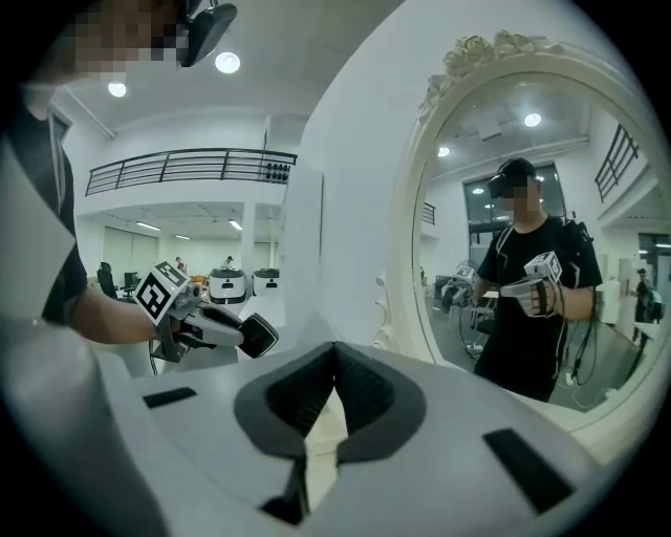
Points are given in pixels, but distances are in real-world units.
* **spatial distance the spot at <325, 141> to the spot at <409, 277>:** 1360 mm
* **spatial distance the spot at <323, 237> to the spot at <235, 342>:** 892 mm
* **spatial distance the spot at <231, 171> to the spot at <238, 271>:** 2207 mm
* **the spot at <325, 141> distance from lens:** 1126 mm
